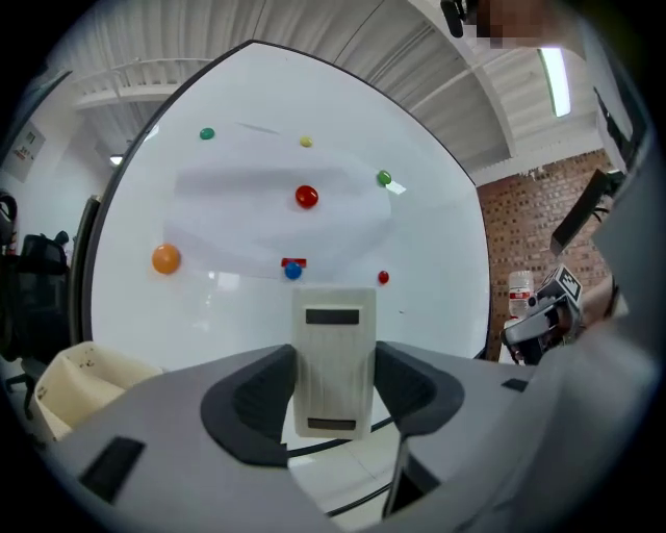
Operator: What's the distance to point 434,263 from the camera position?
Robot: About 38.4 centimetres
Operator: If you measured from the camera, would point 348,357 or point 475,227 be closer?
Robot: Point 348,357
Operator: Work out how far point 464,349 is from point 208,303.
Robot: About 77.7 centimetres
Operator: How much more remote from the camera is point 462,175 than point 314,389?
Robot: About 56.3 centimetres
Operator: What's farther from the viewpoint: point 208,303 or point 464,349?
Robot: Point 464,349
